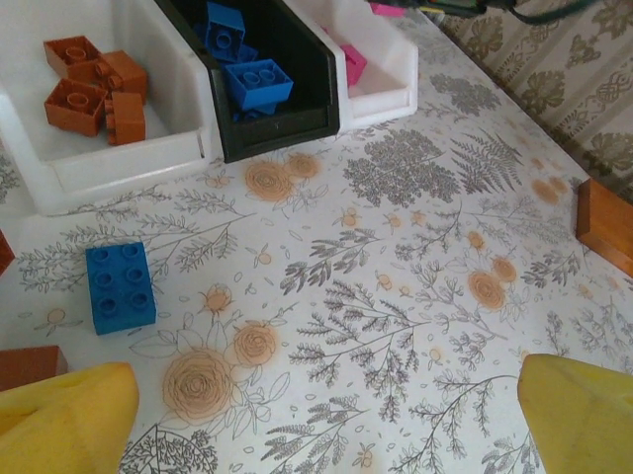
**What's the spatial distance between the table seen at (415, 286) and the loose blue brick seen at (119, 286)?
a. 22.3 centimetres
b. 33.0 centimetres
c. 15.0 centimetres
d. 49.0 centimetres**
a

